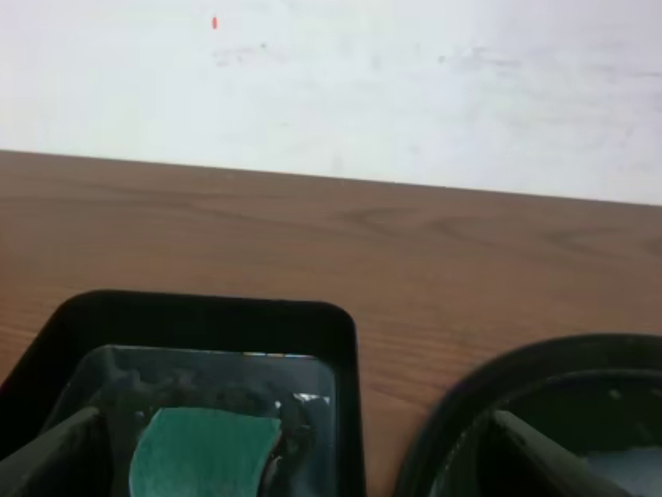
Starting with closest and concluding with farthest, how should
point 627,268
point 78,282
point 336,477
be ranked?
point 336,477 < point 78,282 < point 627,268

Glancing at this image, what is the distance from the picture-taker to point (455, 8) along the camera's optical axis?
525mm

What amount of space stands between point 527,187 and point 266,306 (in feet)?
1.337

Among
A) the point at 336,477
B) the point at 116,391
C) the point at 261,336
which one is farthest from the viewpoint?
the point at 261,336

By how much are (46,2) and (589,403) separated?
63.4 cm

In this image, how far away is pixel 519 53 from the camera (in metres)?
0.544

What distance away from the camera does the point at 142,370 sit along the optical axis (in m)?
0.331

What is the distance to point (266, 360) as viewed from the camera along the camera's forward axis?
34.7 cm

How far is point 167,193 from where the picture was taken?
1.877ft

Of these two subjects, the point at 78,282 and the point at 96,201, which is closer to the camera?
the point at 78,282

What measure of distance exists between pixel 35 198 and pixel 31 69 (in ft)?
0.536

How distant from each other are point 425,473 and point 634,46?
485 mm

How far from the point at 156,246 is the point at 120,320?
0.145m

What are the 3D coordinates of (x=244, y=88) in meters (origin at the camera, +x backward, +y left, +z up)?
(-0.575, 0.098, 0.179)

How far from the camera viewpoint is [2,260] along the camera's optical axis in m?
0.434

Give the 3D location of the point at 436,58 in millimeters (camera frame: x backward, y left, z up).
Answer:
(-550, -109, 199)

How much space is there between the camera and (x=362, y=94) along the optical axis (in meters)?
0.573

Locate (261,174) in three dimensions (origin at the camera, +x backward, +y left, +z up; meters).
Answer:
(-0.629, 0.086, 0.090)

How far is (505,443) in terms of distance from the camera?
8.9 cm

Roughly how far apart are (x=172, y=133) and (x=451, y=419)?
46.6cm

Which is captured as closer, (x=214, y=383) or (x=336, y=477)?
(x=336, y=477)

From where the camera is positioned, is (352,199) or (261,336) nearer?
(261,336)

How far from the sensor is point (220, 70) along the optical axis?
1.863 feet
